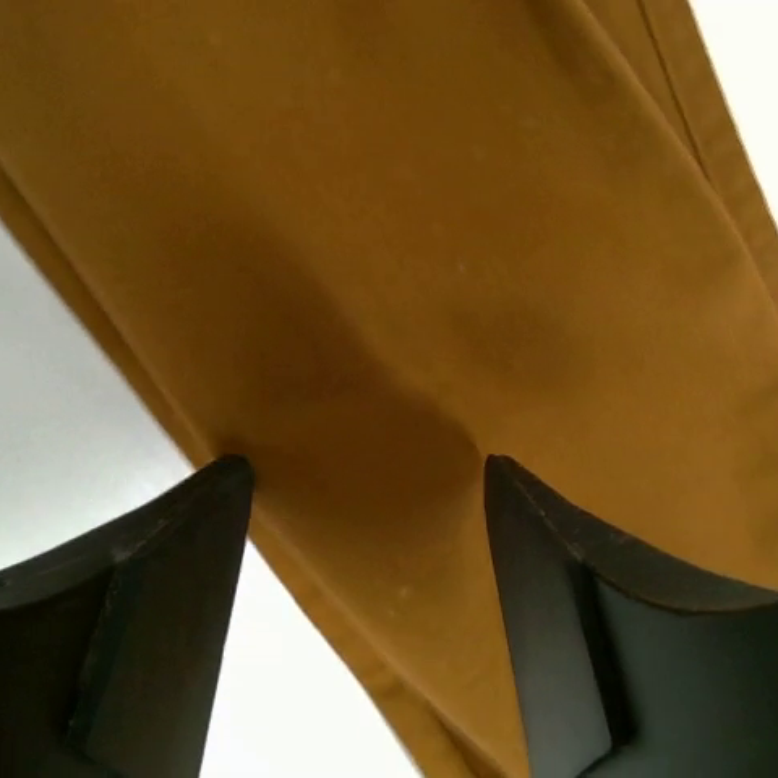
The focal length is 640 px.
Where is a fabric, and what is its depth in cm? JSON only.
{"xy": [380, 243], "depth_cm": 16.3}
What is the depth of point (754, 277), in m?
0.180
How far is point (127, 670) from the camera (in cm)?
8.0
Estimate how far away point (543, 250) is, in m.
0.172
